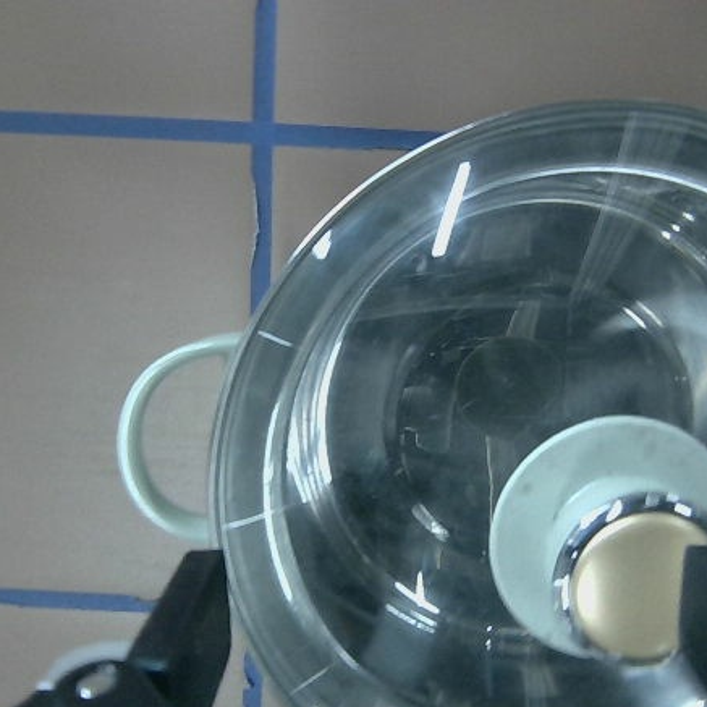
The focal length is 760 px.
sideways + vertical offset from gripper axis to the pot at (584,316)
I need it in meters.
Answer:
right: 0.068 meters, then up: 0.032 meters
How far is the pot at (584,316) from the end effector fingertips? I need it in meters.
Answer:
about 0.205 meters
